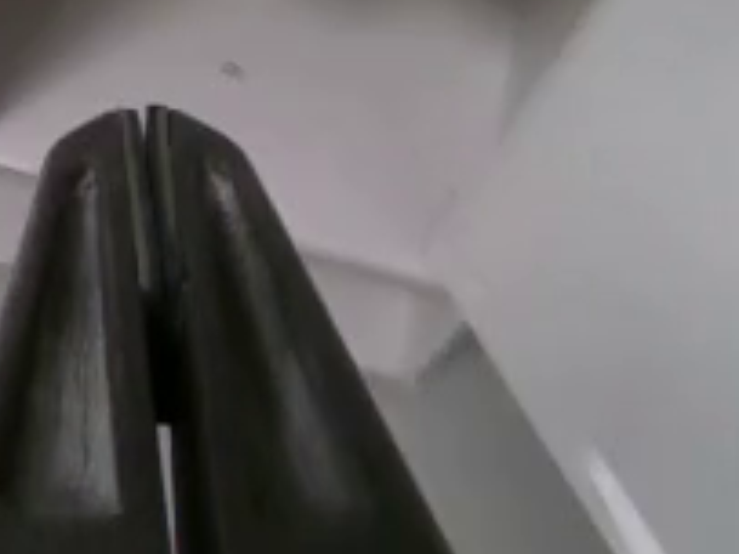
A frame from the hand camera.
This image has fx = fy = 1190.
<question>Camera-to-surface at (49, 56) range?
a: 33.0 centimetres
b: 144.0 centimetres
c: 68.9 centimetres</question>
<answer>c</answer>
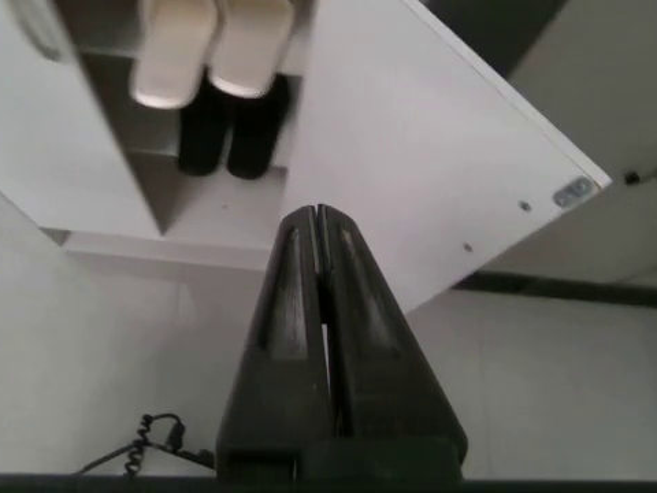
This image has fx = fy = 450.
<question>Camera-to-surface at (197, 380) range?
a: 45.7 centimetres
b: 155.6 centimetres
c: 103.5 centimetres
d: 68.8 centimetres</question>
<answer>c</answer>
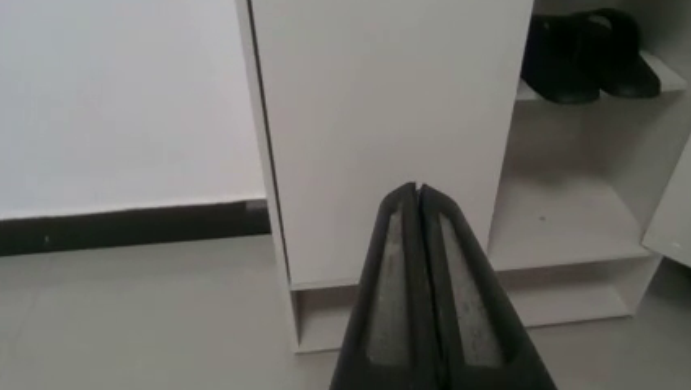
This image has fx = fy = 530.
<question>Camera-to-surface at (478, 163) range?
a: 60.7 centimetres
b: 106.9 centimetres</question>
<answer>a</answer>
